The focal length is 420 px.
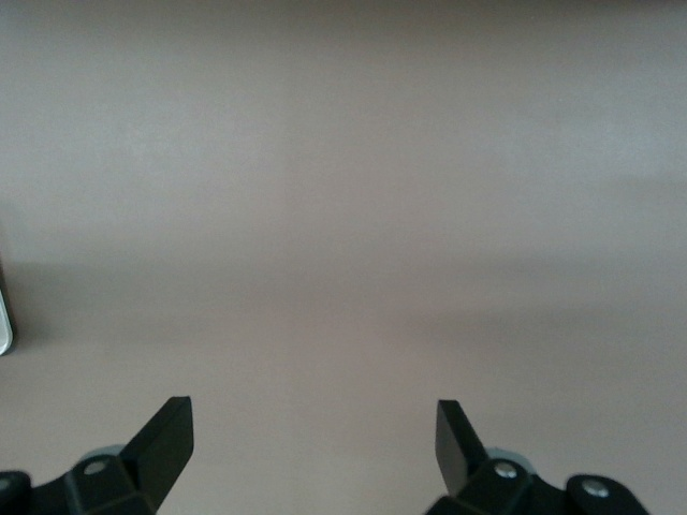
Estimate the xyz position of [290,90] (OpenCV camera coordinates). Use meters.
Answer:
(-0.071, -0.215, 0.529)

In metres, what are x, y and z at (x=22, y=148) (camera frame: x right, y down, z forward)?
(-0.428, -0.146, 0.544)

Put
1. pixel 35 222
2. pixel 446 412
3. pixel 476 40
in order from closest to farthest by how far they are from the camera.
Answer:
pixel 446 412 < pixel 476 40 < pixel 35 222

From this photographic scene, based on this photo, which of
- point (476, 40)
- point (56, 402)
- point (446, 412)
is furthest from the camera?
point (56, 402)

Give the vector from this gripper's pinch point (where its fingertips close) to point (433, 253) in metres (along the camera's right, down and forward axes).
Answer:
(0.129, -0.067, 0.399)

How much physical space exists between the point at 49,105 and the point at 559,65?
0.657 m

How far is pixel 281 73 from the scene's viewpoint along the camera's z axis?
0.525 m

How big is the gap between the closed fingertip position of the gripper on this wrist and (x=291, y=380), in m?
0.452

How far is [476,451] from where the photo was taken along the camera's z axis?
0.115 metres

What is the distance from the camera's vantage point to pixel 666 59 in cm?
51.8

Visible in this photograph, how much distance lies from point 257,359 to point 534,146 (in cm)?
47.4

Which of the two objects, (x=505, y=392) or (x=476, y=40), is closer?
(x=476, y=40)

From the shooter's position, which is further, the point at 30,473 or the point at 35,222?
the point at 30,473

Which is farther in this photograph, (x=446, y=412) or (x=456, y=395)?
(x=456, y=395)

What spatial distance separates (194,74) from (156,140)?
98mm

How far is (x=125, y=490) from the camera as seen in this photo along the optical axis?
0.332 feet

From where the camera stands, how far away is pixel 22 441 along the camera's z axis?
616mm

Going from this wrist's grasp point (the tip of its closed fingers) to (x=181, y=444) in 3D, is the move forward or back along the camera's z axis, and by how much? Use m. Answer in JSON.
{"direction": "back", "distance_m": 0.022}

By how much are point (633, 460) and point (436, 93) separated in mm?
607

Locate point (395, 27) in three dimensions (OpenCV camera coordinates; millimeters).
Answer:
(62, -290, 515)

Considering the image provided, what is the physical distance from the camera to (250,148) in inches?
21.31

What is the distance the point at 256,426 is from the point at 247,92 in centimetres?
46.6

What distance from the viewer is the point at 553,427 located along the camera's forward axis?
606 millimetres

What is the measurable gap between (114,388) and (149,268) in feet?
0.628

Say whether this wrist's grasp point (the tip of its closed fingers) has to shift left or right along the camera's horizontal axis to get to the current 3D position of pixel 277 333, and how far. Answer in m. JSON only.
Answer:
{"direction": "left", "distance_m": 0.085}

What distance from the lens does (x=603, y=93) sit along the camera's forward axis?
0.526 m

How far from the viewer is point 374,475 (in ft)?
2.039
